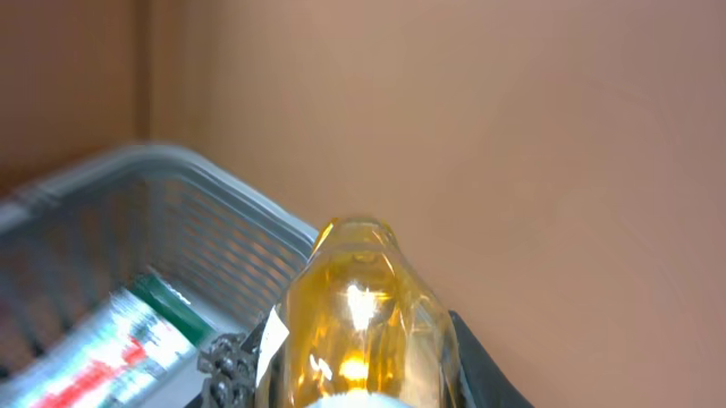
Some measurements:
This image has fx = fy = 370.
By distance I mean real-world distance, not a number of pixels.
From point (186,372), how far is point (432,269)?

Around 40 centimetres.

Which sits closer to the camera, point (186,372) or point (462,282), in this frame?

Point (186,372) is closest.

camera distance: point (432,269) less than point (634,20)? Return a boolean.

False

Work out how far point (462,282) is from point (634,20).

Around 41 centimetres.

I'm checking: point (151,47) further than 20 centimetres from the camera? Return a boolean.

True

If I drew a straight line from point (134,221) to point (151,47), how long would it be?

Straight line: 24 centimetres.

